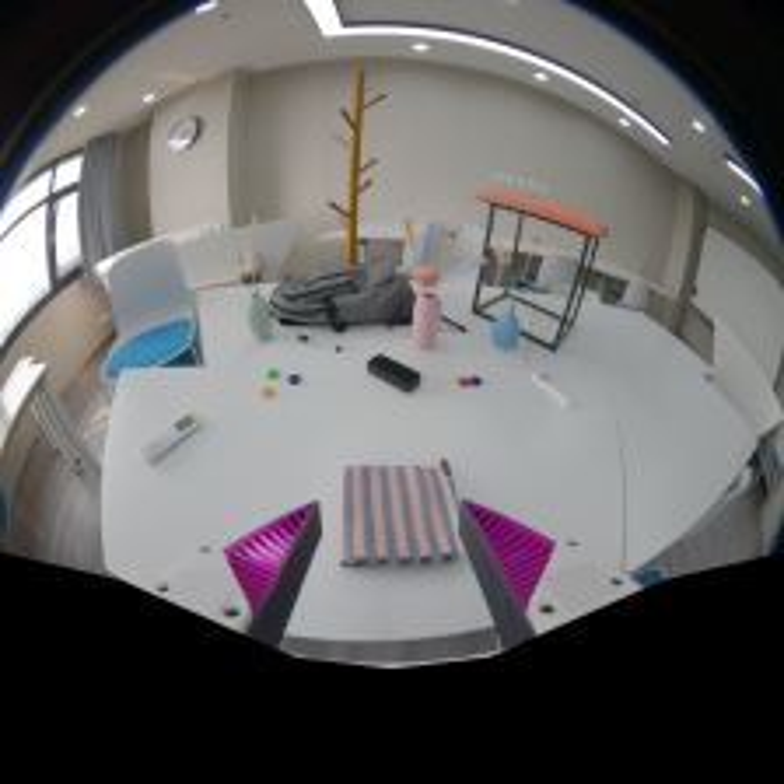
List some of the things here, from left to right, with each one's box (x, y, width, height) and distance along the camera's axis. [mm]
blue and white chair: [102, 238, 98, 150], 966 mm
white remote control: [140, 413, 63, 49], 548 mm
green vase: [248, 290, 25, 53], 811 mm
gray backpack: [270, 259, 143, 73], 888 mm
striped folded cloth: [340, 466, 118, 101], 451 mm
black case: [368, 354, 52, 38], 718 mm
pink vase: [413, 294, 28, 56], 784 mm
blue vase: [494, 304, 28, 46], 863 mm
blue and white chair: [532, 252, 49, 42], 2247 mm
blue and white chair: [616, 280, 32, 32], 2371 mm

